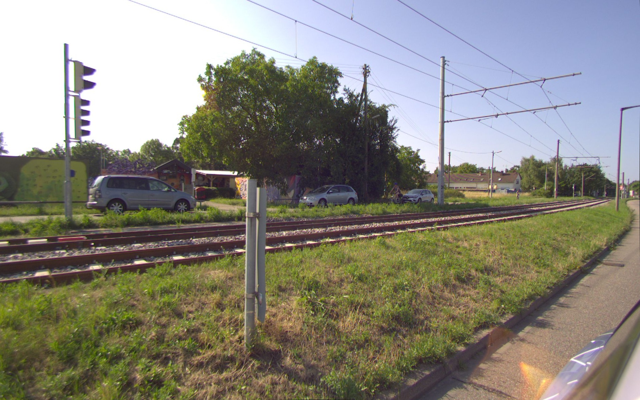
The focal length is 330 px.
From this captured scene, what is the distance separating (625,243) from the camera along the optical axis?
11104 millimetres

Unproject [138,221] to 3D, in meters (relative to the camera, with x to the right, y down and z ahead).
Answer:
(-5.29, 0.72, 9.90)

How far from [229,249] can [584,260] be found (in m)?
7.90

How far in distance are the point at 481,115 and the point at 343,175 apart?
1287cm

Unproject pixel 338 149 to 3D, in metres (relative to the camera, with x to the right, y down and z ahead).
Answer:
(1.89, -3.79, 27.95)

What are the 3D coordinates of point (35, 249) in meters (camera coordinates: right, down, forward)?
(-5.31, 0.97, 6.28)

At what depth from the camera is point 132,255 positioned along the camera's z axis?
19.2 ft

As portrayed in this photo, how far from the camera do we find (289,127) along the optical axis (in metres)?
26.4

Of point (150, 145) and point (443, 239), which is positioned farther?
point (150, 145)

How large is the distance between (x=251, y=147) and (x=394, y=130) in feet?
42.9

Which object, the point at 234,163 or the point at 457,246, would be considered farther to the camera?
the point at 234,163

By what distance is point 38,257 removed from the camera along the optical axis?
225 inches

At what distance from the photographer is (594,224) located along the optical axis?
13442 millimetres

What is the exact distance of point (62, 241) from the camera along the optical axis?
24.2ft

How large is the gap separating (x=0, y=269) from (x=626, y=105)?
39.0 metres

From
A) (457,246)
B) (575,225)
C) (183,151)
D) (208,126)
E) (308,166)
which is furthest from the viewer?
(183,151)

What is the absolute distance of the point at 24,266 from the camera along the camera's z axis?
4.88 meters

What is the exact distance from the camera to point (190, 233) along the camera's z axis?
31.6 ft

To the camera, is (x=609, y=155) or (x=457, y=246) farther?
(x=609, y=155)

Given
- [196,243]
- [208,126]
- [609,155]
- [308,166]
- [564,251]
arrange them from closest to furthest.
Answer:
[196,243]
[564,251]
[208,126]
[308,166]
[609,155]

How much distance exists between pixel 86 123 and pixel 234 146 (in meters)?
17.6

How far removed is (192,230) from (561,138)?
69392mm

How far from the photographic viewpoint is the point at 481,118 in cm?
2119
